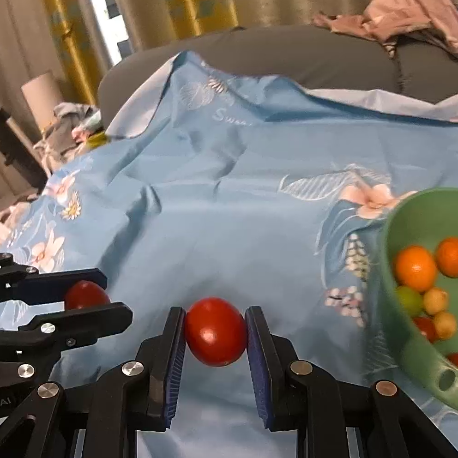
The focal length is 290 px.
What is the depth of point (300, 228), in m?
0.321
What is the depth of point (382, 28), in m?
0.392
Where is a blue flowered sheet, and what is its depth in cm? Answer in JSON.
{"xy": [245, 190], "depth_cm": 36.6}
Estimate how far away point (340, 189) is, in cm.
31.8
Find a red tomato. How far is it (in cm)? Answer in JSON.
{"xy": [215, 325], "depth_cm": 10.7}
